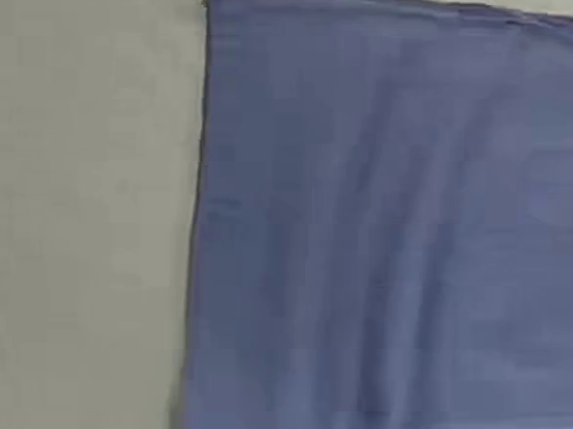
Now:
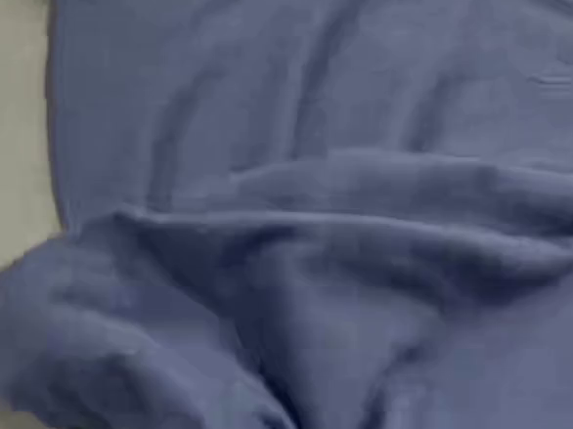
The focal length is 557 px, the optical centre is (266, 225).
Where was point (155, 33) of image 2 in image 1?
[297, 53]
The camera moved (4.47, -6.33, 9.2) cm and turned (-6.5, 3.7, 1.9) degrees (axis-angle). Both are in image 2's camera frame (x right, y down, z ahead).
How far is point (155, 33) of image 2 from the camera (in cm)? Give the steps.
Match in image 1: (297, 53)
Lens distortion: too large to triangulate
Depth by eye ≈ 24.5 cm
